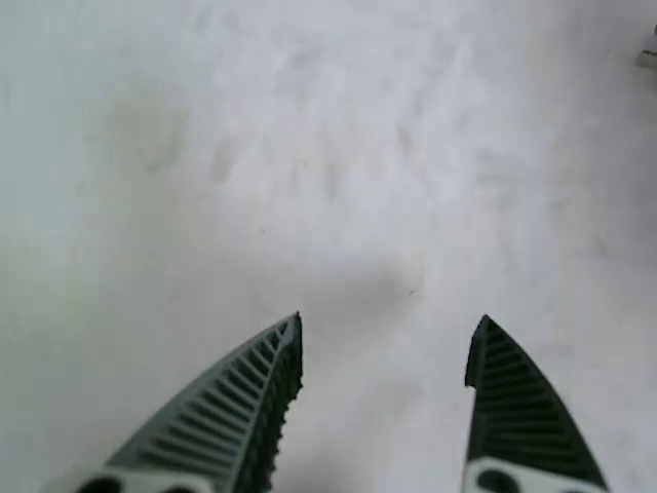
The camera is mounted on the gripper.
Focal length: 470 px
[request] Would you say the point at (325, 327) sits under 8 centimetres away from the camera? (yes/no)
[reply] no
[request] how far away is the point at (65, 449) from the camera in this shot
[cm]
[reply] about 15.2 centimetres
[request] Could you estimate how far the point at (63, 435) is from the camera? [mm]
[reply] about 152 millimetres
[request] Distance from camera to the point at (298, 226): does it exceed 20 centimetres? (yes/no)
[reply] no
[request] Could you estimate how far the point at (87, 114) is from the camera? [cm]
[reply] about 16.4 centimetres
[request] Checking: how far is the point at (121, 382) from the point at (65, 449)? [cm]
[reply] about 2.9 centimetres
